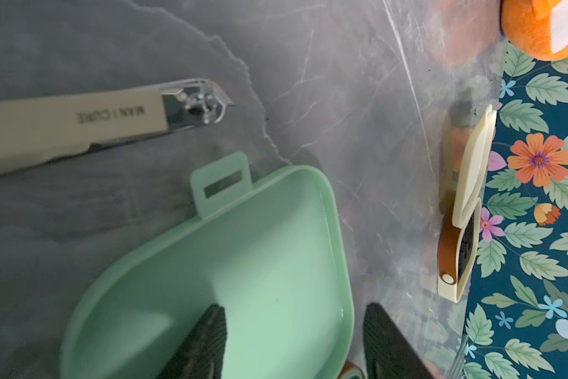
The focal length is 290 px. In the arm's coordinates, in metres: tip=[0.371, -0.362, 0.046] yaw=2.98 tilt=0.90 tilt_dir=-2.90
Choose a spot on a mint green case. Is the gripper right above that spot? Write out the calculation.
Mint green case: at (255, 256)
Going straight down, the gripper lands at: (251, 287)
Error right in the picture ≈ 0.002 m
Error up in the picture ≈ 0.011 m
Picture right, in the arm's axes = (cos(yaw), sin(yaw)) = (cos(2.98), sin(2.98)) = (-0.987, 0.161)
Picture up, in the arm's axes = (-sin(yaw), cos(yaw)) = (-0.161, -0.987)
Move = error right × picture right + error up × picture up = 0.002 × (-0.987, 0.161) + 0.011 × (-0.161, -0.987) = (-0.004, -0.011) m
New position = tip + move = (0.371, -0.362) + (-0.004, -0.011) = (0.367, -0.373) m
Distance to move = √((-0.004)² + (-0.011)²) = 0.012 m
Lined up (within 0.02 m)? 0.012 < 0.02, so yes
